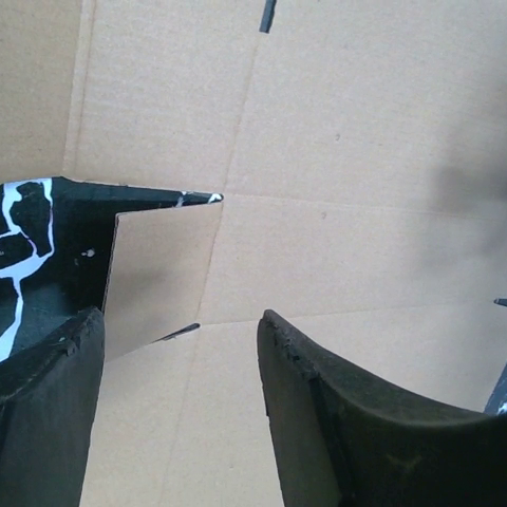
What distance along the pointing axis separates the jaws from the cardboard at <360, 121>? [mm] 93 mm
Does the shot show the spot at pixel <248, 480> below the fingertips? yes
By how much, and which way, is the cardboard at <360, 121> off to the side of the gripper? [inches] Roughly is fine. right by 3 in
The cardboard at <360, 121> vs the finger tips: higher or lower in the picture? higher
